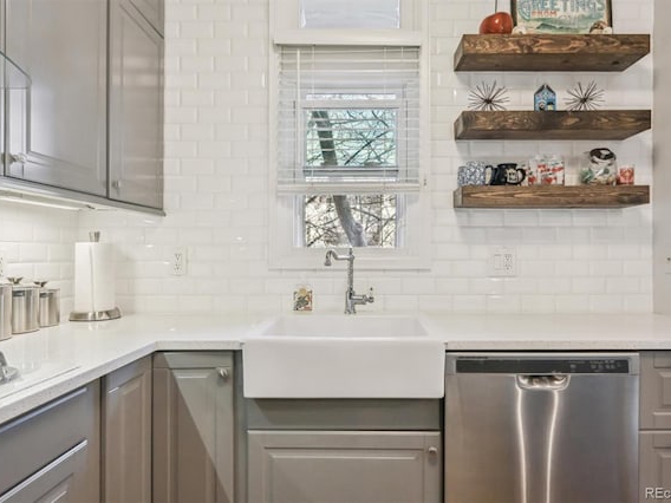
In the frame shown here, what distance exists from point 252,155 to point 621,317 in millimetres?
1864

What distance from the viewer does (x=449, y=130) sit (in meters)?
2.21

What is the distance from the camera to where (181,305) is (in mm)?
2234

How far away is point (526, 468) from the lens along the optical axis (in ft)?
5.07

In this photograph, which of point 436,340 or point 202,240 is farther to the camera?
point 202,240

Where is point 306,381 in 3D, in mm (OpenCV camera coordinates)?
(-96, 433, 1534)

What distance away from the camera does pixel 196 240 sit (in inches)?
88.2

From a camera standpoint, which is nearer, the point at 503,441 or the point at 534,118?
the point at 503,441

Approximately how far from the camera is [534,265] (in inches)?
86.8

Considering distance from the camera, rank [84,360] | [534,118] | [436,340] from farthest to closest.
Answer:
[534,118], [436,340], [84,360]

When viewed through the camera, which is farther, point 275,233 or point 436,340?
point 275,233

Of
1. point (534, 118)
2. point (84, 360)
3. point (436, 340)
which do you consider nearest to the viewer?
point (84, 360)

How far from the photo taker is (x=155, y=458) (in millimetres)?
1542

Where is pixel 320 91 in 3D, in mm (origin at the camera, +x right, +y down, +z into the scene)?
(-71, -775, 2240)

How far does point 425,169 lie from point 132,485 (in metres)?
1.71

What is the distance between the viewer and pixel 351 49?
221 centimetres

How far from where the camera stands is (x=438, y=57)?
2.20 metres

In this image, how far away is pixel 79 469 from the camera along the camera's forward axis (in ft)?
3.81

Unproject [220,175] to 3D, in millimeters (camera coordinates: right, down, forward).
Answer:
(-553, -366, 2235)

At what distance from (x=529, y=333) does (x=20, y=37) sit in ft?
6.00

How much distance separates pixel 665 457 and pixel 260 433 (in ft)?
4.51

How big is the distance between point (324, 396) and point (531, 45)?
1.68 m

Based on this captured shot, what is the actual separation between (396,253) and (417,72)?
0.87 metres
